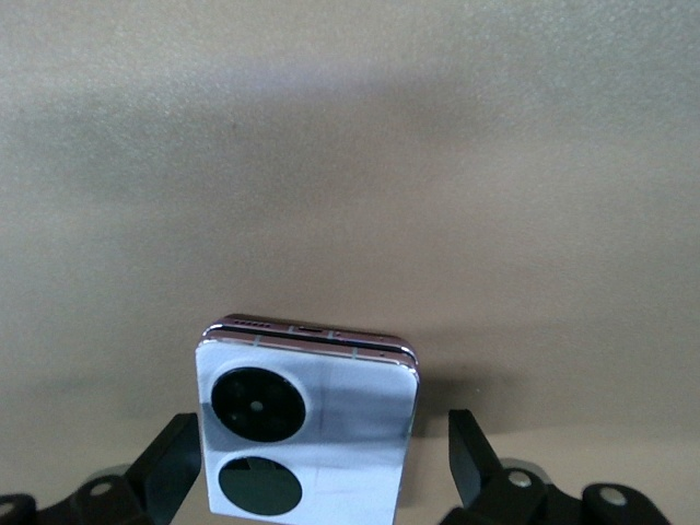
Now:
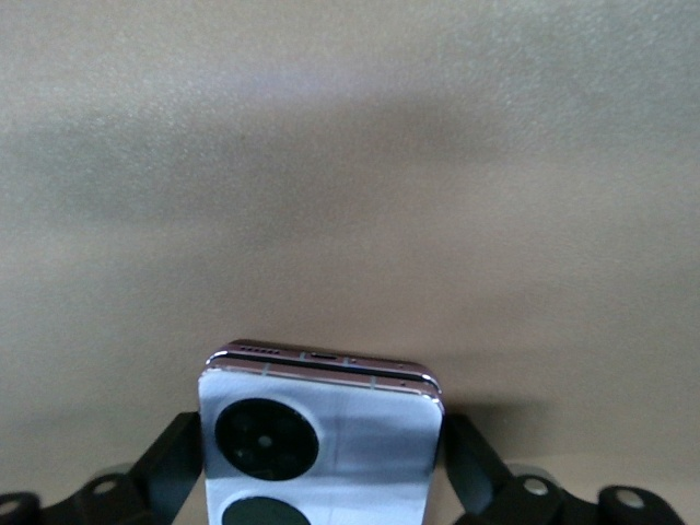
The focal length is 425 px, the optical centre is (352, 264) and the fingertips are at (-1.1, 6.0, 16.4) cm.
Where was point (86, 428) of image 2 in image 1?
[93, 395]
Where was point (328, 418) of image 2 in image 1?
[314, 385]
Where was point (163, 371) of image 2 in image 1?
[163, 343]
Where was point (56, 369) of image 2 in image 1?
[64, 340]
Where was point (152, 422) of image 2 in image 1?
[153, 390]
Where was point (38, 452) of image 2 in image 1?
[50, 417]
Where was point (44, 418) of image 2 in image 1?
[54, 386]
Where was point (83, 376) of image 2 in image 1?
[89, 347]
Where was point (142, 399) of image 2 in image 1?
[144, 369]
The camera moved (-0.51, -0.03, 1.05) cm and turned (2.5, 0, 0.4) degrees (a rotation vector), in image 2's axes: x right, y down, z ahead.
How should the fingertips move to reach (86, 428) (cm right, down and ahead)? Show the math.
Match in image 1: (93, 395)
Lens distortion: small
Corrected for the turn = (93, 395) rotated by (-2.5, 0, -0.4) degrees = (90, 417)
Parallax in y = 417 − 428 = -11 px
Pixels from centre = 417 − 264 = 153 px
Depth = (focal length × move down − pixels from centre × move ahead) / parallax = (425 × (-0.03) − 153 × 1.05) / (-11) = (-12.75 − 160.65) / (-11) = -173.4 / (-11) = 15.8 cm
Right of the camera ≈ -10.0 cm
Down from the camera ≈ 6.2 cm
Offset = (right, down, depth) − fingertips = (-10.0, 6.2, 15.8) − (-1.1, 6.0, 16.4) = (-8.9, 0.2, -0.6) cm
Between the fingers? no
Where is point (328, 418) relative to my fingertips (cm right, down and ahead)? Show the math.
Match in image 1: (314, 385)
Lens distortion: small
Corrected for the turn = (314, 385) rotated by (-2.5, 0, -0.4) degrees = (314, 406)
Parallax in x = 314 − 328 = -14 px
Pixels from centre = 314 − 352 = -38 px
Depth = (focal length × move right − pixels from centre × move ahead) / parallax = (425 × (-0.51) − (-38) × 1.05) / (-14) = (-216.75 − (-39.9)) / (-14) = -176.85 / (-14) = 12.6 cm
Right of the camera = (x − centre x) × depth / focal length = (328 − 352) × 12.6 / 425 = -0.7 cm
Down from the camera = (y − centre y) × depth / focal length = (418 − 264) × 12.6 / 425 = 4.6 cm
Offset = (right, down, depth) − fingertips = (-0.7, 4.6, 12.6) − (-1.1, 6.0, 16.4) = (0.4, -1.4, -3.8) cm
Between the fingers? maybe
